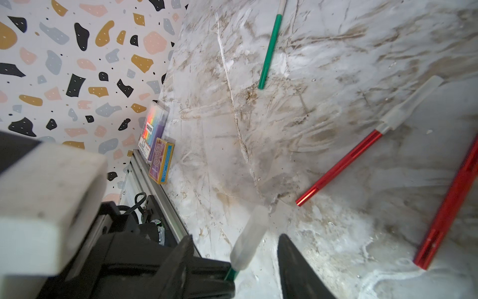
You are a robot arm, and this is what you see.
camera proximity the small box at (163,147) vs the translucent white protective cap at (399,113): the translucent white protective cap
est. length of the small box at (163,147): 8.9 centimetres
